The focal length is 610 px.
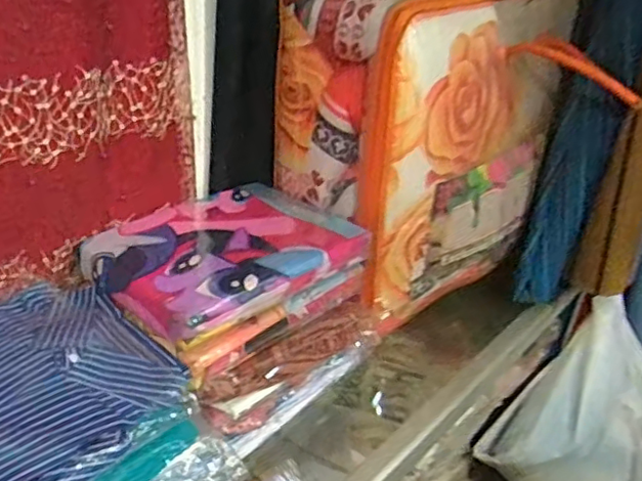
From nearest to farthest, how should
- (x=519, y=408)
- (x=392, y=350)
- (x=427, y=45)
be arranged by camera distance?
1. (x=427, y=45)
2. (x=392, y=350)
3. (x=519, y=408)

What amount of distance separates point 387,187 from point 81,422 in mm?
442

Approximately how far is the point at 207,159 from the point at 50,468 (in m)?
0.464

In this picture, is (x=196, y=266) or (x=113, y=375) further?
(x=196, y=266)

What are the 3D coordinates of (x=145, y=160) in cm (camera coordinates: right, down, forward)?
(-20.9, -9.3, 70.9)

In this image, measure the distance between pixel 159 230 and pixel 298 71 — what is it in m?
0.273

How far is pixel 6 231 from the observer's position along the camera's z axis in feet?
1.955

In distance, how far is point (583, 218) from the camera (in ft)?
3.176

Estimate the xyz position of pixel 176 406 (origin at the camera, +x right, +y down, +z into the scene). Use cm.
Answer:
(-13.6, 15.6, 55.1)

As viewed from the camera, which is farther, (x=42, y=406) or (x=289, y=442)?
(x=289, y=442)

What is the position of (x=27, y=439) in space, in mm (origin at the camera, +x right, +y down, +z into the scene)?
(-247, 167, 477)

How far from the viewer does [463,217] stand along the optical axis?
864mm

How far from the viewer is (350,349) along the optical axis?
2.599 feet

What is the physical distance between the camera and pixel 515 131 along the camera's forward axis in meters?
0.902

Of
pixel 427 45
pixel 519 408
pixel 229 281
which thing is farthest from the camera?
pixel 519 408

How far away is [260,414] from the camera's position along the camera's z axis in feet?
2.225

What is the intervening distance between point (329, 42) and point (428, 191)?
0.218 metres

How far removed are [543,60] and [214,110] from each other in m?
0.458

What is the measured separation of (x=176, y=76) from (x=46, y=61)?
0.170 meters

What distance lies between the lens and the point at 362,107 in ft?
2.495

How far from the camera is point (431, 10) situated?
0.708 m

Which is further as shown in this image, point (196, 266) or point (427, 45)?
point (427, 45)

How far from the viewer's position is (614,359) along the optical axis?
1231 millimetres
